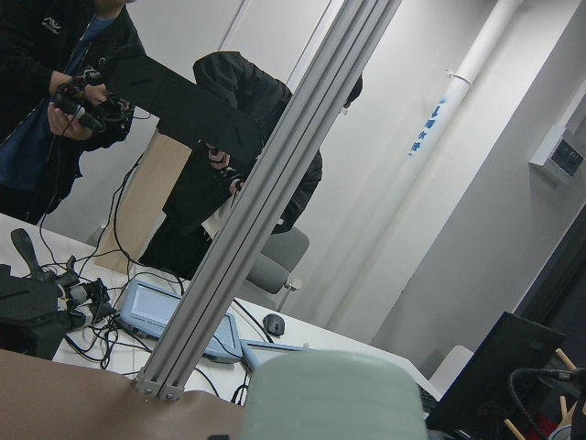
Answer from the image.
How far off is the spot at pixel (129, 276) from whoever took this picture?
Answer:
118.0 centimeters
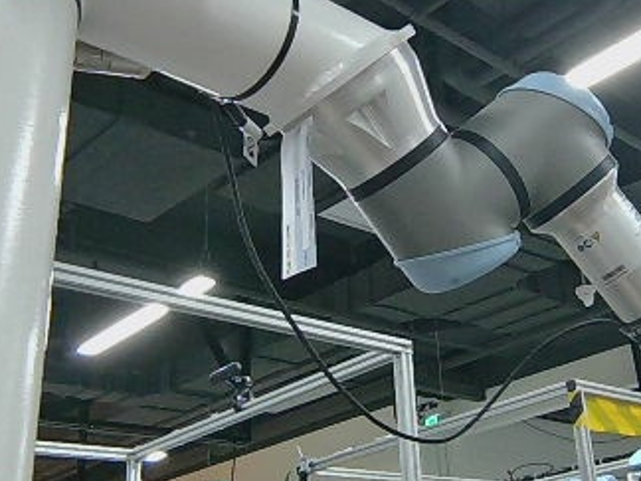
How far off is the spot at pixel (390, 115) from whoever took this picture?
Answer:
83.2 centimeters
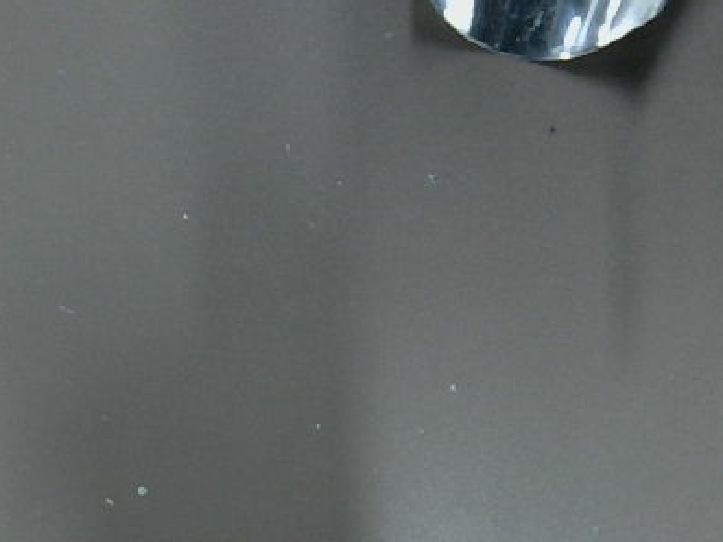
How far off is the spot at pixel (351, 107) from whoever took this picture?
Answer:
25.9 centimeters
